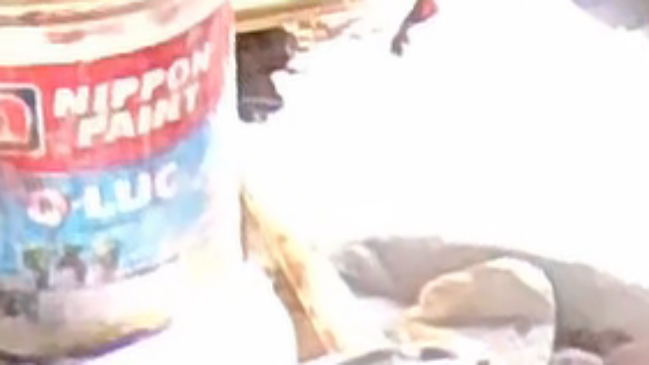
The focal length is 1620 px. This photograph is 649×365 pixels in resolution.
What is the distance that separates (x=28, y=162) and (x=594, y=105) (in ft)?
1.476

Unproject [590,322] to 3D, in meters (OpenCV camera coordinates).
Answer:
(0.128, 0.067, 0.793)

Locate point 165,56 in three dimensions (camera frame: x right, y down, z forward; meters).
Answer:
(-0.070, -0.056, 0.712)

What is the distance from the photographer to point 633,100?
1037 millimetres

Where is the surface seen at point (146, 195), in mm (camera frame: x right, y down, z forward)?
(-81, 6, 736)

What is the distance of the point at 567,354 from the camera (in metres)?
0.774

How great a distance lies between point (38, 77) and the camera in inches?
27.01

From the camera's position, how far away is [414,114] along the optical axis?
0.994m

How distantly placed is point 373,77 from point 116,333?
0.929ft

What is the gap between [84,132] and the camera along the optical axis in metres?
0.704

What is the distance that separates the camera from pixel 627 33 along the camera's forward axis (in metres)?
1.070

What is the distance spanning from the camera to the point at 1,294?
74.6 centimetres

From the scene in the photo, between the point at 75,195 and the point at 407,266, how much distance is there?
0.183m

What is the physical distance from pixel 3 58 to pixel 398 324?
23.2 centimetres

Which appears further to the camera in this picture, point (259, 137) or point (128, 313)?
point (259, 137)

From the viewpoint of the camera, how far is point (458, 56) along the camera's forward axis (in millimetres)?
1023

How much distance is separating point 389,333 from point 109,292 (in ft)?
0.444

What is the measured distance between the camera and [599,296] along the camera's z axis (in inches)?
31.21

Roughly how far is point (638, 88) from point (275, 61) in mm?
233
